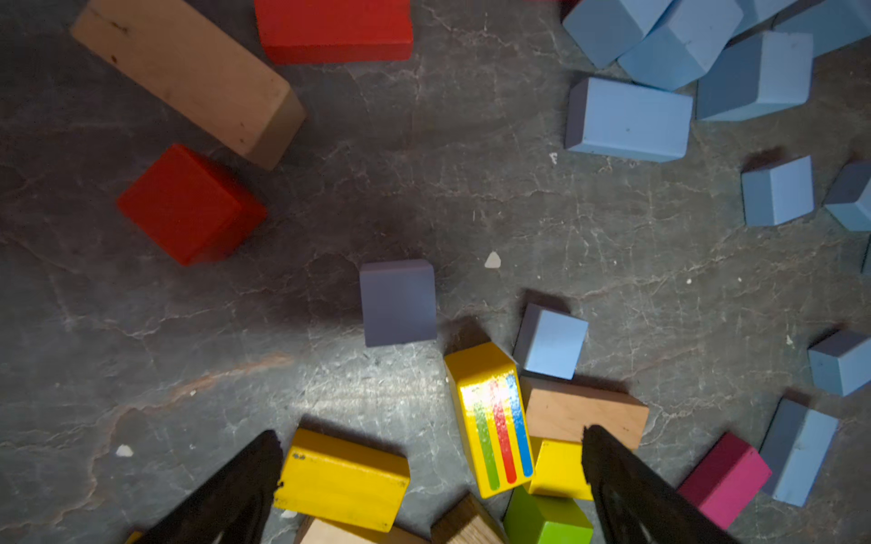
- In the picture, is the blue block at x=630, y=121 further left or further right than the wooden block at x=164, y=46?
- Right.
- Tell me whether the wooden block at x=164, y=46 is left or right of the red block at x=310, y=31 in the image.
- Left.
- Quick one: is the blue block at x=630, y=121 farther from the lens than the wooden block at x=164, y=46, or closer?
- Farther.
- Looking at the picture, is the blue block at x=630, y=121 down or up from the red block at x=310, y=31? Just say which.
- Down.
